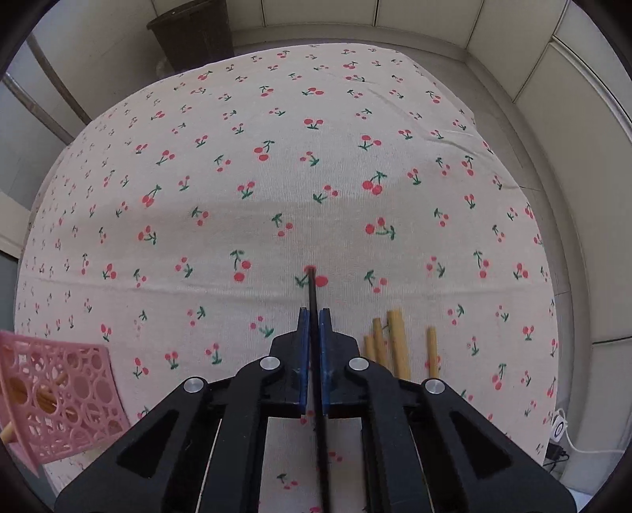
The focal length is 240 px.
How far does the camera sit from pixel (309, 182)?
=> 0.142 metres
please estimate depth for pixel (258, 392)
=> 0.065 metres
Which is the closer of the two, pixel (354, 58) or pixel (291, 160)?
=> Pixel (291, 160)
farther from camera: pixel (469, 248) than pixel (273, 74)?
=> No
